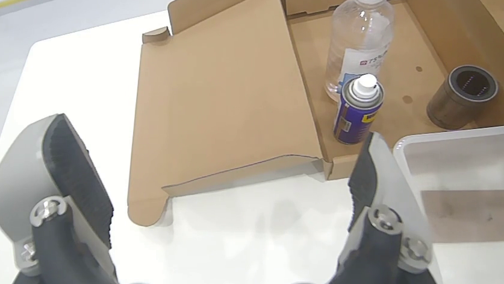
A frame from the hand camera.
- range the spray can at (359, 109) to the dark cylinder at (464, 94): 12 centimeters
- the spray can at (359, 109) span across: 4 centimeters
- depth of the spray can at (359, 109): 31 centimeters
